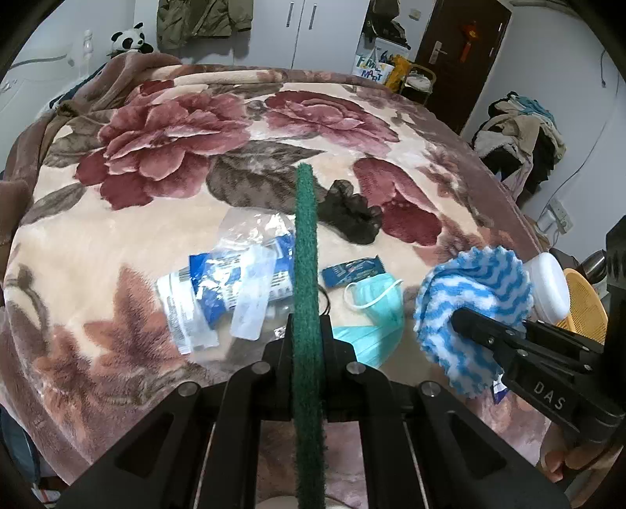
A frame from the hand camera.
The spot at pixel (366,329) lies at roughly 10in from the camera.
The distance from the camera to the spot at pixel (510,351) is 4in.
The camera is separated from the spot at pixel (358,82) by 35in.
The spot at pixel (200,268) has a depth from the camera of 9in.
